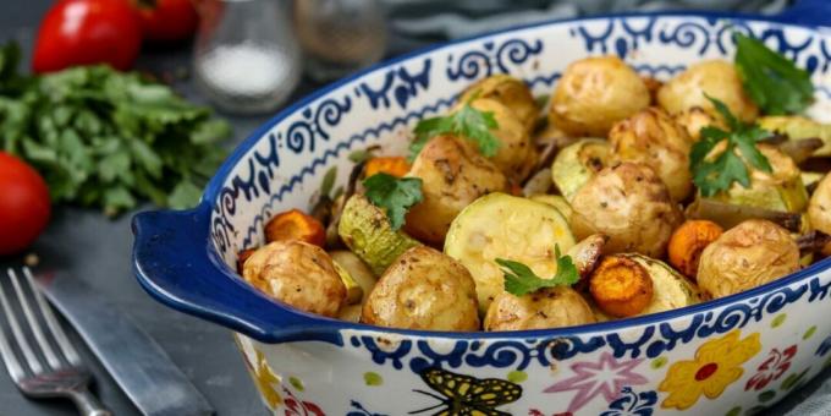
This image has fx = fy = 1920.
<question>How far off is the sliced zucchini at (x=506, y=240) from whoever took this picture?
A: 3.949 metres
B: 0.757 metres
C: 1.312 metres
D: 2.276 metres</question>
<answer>B</answer>
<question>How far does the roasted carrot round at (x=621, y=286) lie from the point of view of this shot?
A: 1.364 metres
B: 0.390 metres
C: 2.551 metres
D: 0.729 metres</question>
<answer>D</answer>
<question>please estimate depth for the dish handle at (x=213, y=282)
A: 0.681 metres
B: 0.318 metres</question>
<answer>A</answer>
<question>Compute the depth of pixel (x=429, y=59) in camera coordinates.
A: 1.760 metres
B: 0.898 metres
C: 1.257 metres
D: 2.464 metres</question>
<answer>B</answer>
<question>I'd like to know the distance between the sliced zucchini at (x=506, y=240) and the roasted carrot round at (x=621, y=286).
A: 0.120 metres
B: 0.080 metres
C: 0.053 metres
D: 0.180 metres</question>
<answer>C</answer>
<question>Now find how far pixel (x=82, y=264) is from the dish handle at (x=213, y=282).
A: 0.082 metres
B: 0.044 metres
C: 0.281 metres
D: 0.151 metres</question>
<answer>C</answer>
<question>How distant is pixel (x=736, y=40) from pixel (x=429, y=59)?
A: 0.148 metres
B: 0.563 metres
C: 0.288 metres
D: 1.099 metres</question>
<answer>A</answer>
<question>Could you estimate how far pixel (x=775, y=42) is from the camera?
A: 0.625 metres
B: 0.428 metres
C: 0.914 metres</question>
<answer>C</answer>
